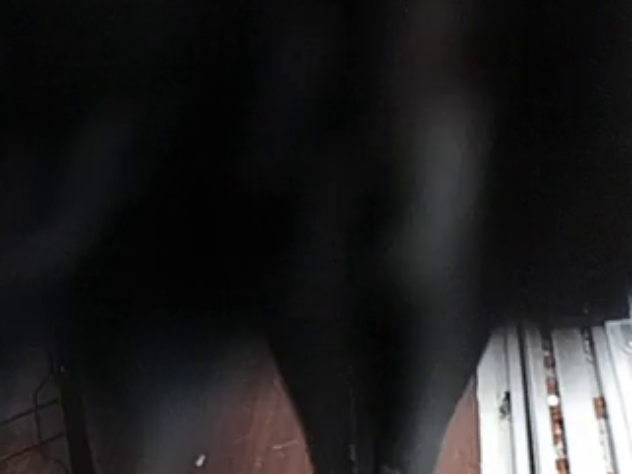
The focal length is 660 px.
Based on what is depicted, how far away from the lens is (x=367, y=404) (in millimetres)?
92

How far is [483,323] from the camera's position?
0.086 m

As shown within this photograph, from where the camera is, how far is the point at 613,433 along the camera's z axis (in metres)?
0.368

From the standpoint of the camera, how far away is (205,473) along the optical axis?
40.7cm

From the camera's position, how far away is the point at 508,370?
43.1cm

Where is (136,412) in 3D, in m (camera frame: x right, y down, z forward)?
(-0.131, 0.127, 0.461)

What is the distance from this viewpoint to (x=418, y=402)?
0.089 meters

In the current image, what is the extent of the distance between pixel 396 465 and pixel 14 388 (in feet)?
1.554

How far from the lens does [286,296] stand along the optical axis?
0.285 ft

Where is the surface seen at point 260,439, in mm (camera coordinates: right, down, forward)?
(-36, 134, 422)

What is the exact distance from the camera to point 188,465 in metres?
0.414

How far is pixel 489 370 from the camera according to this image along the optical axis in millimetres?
434

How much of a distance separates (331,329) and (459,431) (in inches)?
13.44

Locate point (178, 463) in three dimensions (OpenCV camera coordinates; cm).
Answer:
(-9.2, 15.0, 41.7)
